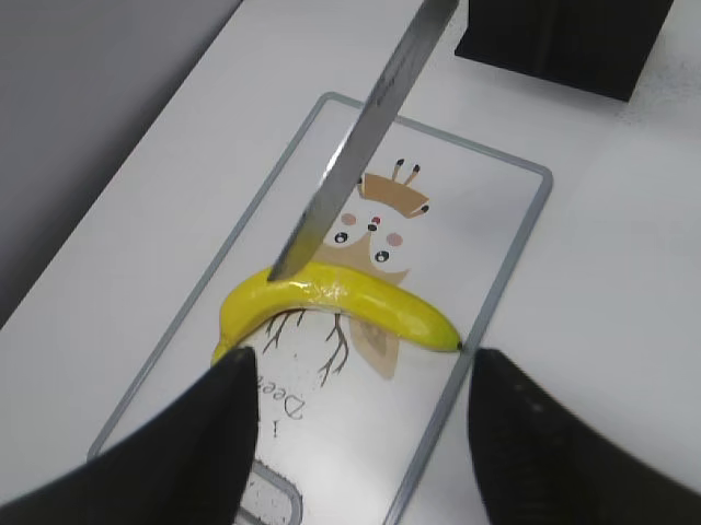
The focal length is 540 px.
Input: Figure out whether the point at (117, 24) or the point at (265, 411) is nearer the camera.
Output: the point at (265, 411)
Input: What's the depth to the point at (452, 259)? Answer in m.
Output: ~0.40 m
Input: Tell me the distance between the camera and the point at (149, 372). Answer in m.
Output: ~0.42 m
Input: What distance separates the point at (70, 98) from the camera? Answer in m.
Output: ~0.46 m
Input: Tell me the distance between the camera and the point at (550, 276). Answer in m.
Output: ~0.39 m
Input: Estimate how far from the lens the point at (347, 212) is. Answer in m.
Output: ~0.43 m
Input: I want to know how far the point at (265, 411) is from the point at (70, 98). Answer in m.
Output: ~0.31 m
